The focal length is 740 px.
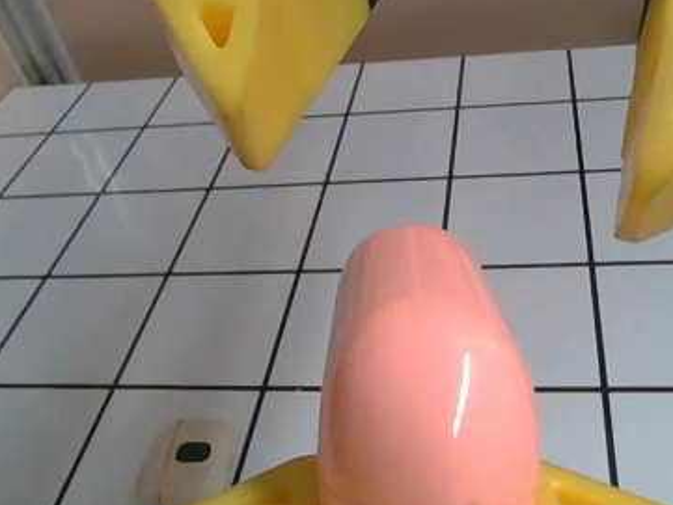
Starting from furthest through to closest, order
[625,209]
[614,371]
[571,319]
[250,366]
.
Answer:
[250,366] → [571,319] → [614,371] → [625,209]

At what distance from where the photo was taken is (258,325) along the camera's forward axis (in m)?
0.495

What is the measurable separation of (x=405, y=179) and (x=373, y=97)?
13.3 cm

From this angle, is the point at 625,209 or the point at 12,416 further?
the point at 12,416

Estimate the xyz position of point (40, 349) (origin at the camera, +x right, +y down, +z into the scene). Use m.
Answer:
(-0.200, 0.066, 0.523)

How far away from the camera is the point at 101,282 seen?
562 mm

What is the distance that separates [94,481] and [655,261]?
1.195ft

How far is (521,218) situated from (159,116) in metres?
0.386

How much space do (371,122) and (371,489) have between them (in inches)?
23.67

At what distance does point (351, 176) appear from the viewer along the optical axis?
23.47 inches

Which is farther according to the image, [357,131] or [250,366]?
[357,131]

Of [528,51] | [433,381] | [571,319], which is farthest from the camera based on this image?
[528,51]

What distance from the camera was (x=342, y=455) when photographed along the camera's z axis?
0.066m

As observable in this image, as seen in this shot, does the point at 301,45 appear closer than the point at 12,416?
Yes

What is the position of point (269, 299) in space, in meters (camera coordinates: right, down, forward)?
(-0.045, 0.031, 0.511)

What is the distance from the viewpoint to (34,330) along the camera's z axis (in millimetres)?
537

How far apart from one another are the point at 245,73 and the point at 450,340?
0.157ft

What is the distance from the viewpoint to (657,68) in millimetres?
83

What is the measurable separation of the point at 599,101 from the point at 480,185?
0.477ft

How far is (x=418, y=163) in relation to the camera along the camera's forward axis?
59.1 centimetres

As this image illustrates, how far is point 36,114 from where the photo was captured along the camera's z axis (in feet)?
2.574

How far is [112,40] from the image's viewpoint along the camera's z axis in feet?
2.776

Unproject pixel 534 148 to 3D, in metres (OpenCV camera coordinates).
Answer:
(0.158, -0.083, 0.574)
